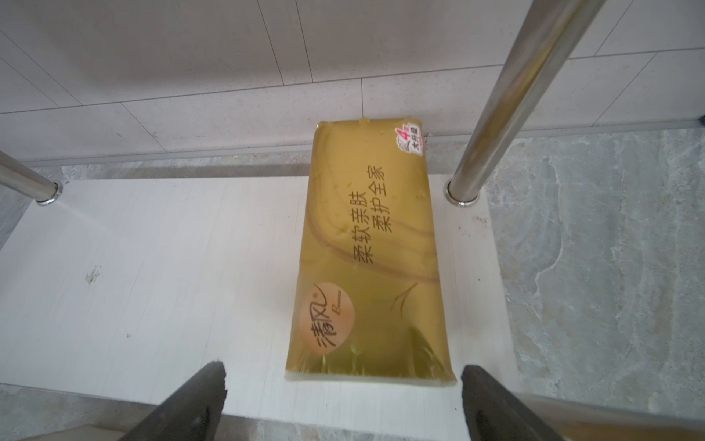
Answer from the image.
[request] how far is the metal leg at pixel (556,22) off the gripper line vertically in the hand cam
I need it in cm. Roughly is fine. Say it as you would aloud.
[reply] Twelve centimetres up
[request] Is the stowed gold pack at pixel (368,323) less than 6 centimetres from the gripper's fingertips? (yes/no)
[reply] Yes
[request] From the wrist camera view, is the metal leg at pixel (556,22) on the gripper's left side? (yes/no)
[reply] No
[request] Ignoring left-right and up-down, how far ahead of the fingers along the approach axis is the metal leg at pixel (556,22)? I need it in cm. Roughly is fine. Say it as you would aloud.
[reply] Seven centimetres
